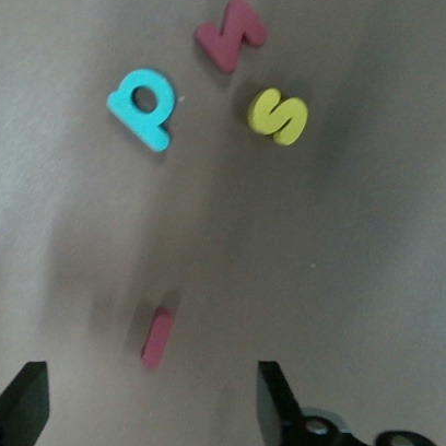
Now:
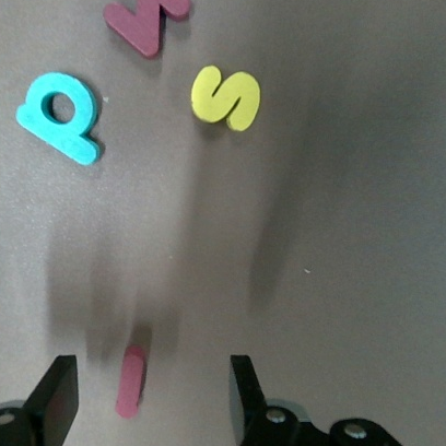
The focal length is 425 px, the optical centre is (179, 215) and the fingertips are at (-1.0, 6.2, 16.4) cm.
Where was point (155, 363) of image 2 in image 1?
[177, 325]
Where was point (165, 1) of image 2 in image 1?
[248, 30]
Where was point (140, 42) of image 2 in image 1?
[222, 58]
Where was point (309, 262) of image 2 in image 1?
[316, 259]
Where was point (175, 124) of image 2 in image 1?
[232, 130]
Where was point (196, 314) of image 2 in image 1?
[218, 288]
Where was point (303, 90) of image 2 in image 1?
[338, 121]
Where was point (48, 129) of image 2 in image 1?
[132, 116]
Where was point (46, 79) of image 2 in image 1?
[140, 73]
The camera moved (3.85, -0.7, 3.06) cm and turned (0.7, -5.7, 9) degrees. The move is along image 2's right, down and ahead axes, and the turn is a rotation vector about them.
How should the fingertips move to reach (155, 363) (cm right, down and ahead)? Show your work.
Same point in image 1: (177, 325)
Lens distortion: small
Without the rotation = (177, 325) rotated by (-0.7, 5.7, -9) degrees = (237, 327)
Shift in x = 237 - 155 = 82 px
Pixels from centre = 237 - 179 = 58 px
Depth = (focal length × move right - pixels from centre × move ahead) / shift = (425 × 3.85 - 58 × 3.06) / 82 = (1636.25 - 177.48) / 82 = 1458.77 / 82 = 17.8 cm
Right of the camera = (x - centre x) × depth / focal length = (155 - 179) × 17.8 / 425 = -1.0 cm
Down from the camera = (y - centre y) × depth / focal length = (363 - 215) × 17.8 / 425 = 6.2 cm
Offset = (right, down, depth) - fingertips = (-1.0, 6.2, 17.8) - (-1.0, 6.2, 16.4) = (0.0, 0.0, 1.4) cm
If I closed now, would that point be between the fingertips? maybe
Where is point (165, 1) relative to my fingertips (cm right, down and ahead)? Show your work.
Same point in image 1: (248, 30)
Lens distortion: small
Without the rotation = (248, 30) rotated by (-0.7, 5.7, -9) degrees = (261, 21)
Shift in x = 261 - 165 = 96 px
Pixels from centre = 261 - 179 = 82 px
Depth = (focal length × move right - pixels from centre × move ahead) / shift = (425 × 3.85 - 82 × 3.06) / 96 = (1636.25 - 250.92) / 96 = 1385.33 / 96 = 14.4 cm
Right of the camera = (x - centre x) × depth / focal length = (165 - 179) × 14.4 / 425 = -0.5 cm
Down from the camera = (y - centre y) × depth / focal length = (1 - 215) × 14.4 / 425 = -7.3 cm
Offset = (right, down, depth) - fingertips = (-0.5, -7.3, 14.4) - (-1.0, 6.2, 16.4) = (0.5, -13.5, -2.0) cm
If I closed now, would that point be between the fingertips? no
